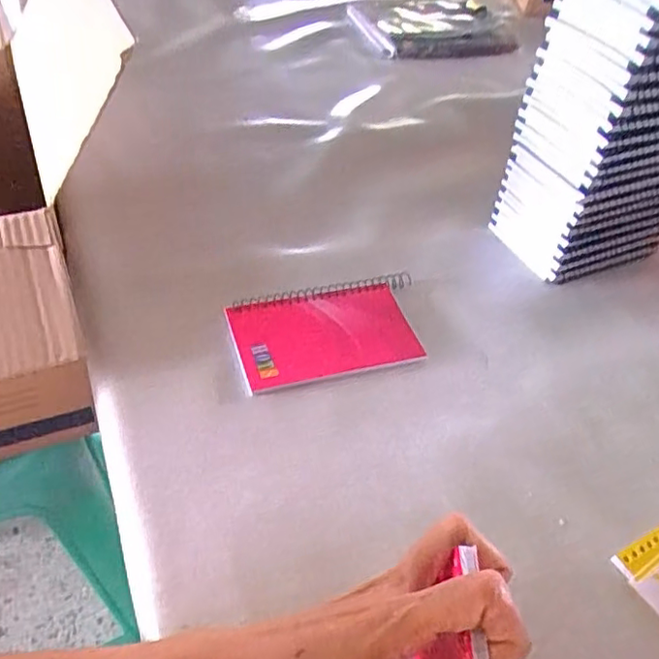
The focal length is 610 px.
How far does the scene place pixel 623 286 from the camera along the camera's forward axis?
20.18 inches

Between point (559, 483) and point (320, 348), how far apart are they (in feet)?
0.59

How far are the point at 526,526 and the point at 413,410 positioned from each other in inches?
3.93

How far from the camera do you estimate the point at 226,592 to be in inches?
12.51

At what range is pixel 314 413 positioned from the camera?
399 millimetres

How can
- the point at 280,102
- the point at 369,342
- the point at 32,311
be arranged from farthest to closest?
the point at 280,102 > the point at 369,342 > the point at 32,311

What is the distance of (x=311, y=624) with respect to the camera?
0.26m

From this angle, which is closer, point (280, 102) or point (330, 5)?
point (280, 102)

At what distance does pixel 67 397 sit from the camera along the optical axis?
0.58 metres

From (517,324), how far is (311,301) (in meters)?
0.16

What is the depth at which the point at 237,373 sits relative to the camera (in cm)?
41.0

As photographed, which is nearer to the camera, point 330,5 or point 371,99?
point 371,99

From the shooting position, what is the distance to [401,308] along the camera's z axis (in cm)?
47.2

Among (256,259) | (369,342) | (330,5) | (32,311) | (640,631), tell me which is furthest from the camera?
(330,5)

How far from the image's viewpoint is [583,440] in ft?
1.34

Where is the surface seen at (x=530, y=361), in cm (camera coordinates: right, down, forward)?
(14.9, 2.4, 45.2)

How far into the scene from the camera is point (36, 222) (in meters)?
0.44

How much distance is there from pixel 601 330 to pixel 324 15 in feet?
1.91

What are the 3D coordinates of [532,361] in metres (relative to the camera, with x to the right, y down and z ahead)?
(0.150, 0.024, 0.451)

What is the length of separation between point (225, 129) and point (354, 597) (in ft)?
1.57

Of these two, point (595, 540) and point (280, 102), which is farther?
point (280, 102)

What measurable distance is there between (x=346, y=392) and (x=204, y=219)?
20.4cm

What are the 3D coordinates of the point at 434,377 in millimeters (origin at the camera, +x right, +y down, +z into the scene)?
(74, 34, 431)
